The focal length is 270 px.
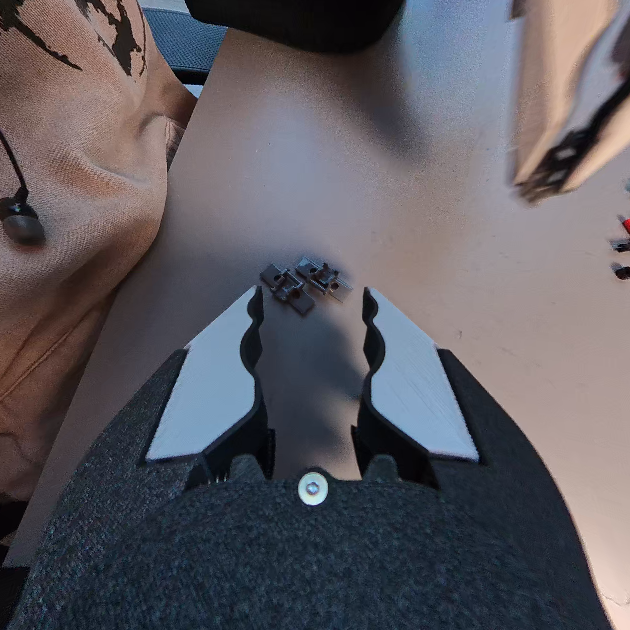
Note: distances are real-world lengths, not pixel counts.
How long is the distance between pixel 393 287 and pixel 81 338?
0.634ft

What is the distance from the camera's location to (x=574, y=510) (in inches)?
5.35

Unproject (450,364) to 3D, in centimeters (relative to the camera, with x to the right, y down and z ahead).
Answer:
(4.3, 1.6, 8.5)

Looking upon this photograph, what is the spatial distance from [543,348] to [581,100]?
7.09 inches

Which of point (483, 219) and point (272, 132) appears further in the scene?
point (272, 132)

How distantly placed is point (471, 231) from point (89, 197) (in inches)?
8.73

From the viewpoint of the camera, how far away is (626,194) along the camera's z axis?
175 millimetres

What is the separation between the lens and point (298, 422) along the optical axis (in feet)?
0.496

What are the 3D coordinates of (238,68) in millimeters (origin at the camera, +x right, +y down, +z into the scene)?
(-60, -194, 212)

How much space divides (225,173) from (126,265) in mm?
91

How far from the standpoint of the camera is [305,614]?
0.038 metres

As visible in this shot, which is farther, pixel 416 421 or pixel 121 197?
pixel 121 197

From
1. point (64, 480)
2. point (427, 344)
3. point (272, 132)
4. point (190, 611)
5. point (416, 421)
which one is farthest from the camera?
point (272, 132)

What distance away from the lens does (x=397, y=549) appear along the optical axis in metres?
0.044

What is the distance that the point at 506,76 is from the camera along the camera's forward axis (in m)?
0.200

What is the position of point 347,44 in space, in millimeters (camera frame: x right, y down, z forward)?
(25, -202, 201)

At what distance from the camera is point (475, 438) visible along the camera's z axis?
64mm

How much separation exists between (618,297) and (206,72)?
0.422 meters

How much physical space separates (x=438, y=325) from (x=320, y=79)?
0.675 ft

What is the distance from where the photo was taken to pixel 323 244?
0.176 meters

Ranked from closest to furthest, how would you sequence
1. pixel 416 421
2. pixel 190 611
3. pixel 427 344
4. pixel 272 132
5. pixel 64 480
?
pixel 190 611 < pixel 416 421 < pixel 427 344 < pixel 64 480 < pixel 272 132

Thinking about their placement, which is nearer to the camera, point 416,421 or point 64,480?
point 416,421

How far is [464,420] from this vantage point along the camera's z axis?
0.225 ft
